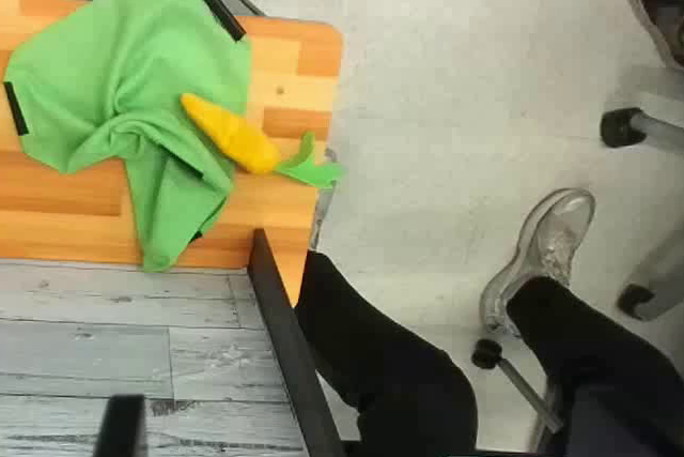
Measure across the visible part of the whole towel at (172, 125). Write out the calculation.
Physical size ≈ 19.4 cm
Opposite edges: (65, 17), (232, 185)
Size in the image = √((232 − 65)² + (185 − 17)²) = 237 px
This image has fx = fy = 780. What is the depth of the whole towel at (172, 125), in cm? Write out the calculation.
Distance = focal length × physical size ÷ size in the image = 780 × 19.4 ÷ 237 = 63.8 cm
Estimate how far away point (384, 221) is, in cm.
136.1
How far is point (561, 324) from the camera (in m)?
1.06
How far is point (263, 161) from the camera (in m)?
0.70
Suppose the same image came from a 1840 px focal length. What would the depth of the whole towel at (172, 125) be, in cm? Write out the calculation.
Distance = focal length × physical size ÷ size in the image = 1840 × 19.4 ÷ 237 = 150.6 cm
